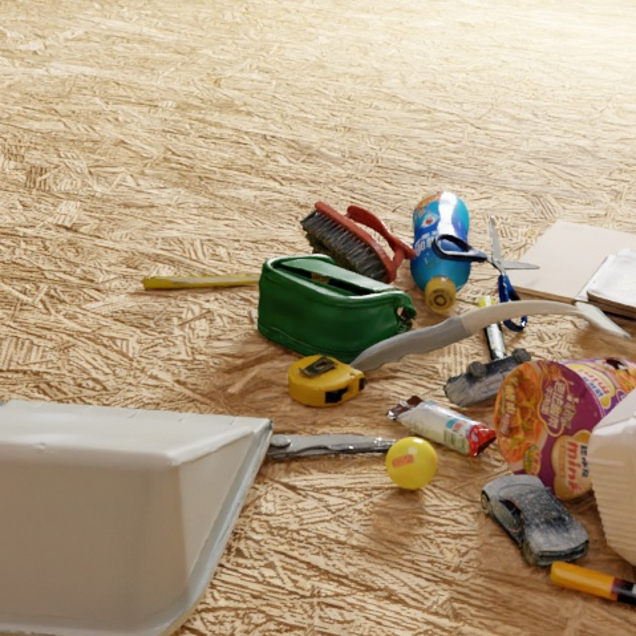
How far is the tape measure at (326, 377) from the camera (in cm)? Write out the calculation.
Edges: (287, 380), (365, 380)
True span parallel to the image plane ≈ 6.8 cm
Apparent span = 365 - 287 = 78 px
Focal length ≈ 1220 px
Distance = focal length × true span / apparent span = 1220 × 6.8 / 78 = 106.4 cm
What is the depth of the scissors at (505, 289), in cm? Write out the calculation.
Edges: (436, 235), (525, 327)
True span parallel to the image plane ≈ 13.0 cm
Apparent span = √((525 - 436)² + (327 - 235)²) = 128 px
Distance = focal length × true span / apparent span = 1220 × 13.0 / 128 = 123.9 cm
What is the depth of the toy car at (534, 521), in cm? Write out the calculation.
Edges: (501, 475), (572, 562)
True span parallel to the image plane ≈ 8.3 cm
Apparent span = √((572 - 501)² + (562 - 475)²) = 112 px
Distance = focal length × true span / apparent span = 1220 × 8.3 / 112 = 90.4 cm
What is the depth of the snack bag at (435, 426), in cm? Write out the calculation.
Edges: (393, 406), (489, 444)
True span parallel to the image plane ≈ 8.5 cm
Apparent span = √((489 - 393)² + (444 - 406)²) = 103 px
Distance = focal length × true span / apparent span = 1220 × 8.5 / 103 = 100.7 cm
